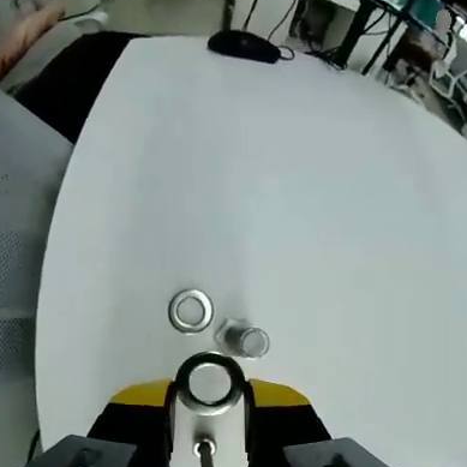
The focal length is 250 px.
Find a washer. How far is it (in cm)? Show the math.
Pixel: (189, 294)
Opposite edges: (168, 311), (213, 311)
Size in the image = 213 - 168 = 45 px
Physical size: about 3.6 cm
Depth = focal length * physical size / size in the image = 250 * 3.6 / 45 = 20.0 cm
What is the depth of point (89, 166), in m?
0.23
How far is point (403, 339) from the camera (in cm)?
20.9
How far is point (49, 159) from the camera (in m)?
0.22
